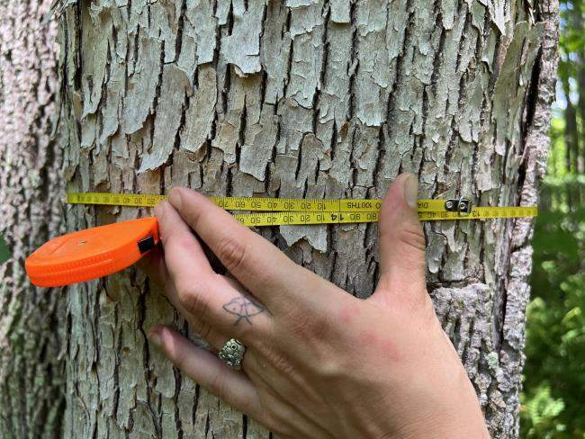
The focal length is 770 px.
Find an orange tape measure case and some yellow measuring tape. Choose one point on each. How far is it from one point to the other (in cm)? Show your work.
Orange tape measure case: at (92, 253), depth ≈ 38.3 cm
Yellow measuring tape: at (315, 207), depth ≈ 39.9 cm
Offset in the image plane ≈ 11.3 cm
Depth offset = 39.9 − 38.3 = 1.6 cm
Total distance = √(offset in the image plane² + depth offset²) = √(11.3² + 1.6²) = 11.4 cm
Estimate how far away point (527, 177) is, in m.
0.472
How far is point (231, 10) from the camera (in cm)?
38.5
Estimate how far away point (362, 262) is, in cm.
40.5
